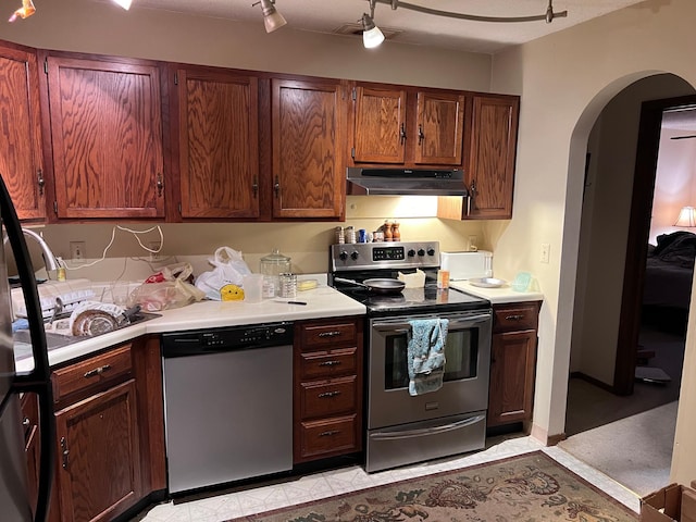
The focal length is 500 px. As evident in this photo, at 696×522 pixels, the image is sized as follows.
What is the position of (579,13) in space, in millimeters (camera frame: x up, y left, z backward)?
(1305, -1219, -2662)

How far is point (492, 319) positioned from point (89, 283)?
2.23 meters

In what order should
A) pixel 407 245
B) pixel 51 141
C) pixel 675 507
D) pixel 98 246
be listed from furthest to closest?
pixel 407 245
pixel 98 246
pixel 51 141
pixel 675 507

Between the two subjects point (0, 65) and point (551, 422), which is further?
point (551, 422)

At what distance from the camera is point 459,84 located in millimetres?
3469

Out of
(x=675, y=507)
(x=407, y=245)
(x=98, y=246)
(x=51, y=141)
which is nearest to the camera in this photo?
(x=675, y=507)

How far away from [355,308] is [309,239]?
72cm

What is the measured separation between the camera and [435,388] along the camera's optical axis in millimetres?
2832

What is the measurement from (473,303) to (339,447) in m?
1.11

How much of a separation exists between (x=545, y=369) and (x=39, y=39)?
3.36m

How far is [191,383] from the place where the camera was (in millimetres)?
2404

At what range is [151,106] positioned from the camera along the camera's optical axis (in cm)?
249

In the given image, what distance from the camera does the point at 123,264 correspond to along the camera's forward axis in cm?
286

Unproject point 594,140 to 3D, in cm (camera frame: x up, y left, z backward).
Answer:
(93, -190, -389)

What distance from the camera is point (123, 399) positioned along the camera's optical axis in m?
2.25

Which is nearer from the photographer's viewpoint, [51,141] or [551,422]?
[51,141]

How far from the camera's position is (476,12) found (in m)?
2.67

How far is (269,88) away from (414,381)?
69.3 inches

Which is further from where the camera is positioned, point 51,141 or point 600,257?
point 600,257

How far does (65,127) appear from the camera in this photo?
7.79ft

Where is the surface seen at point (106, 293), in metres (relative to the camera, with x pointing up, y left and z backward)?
(-0.17, 1.29, -2.68)

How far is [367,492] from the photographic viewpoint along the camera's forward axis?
262 centimetres

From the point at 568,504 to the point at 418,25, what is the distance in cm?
270
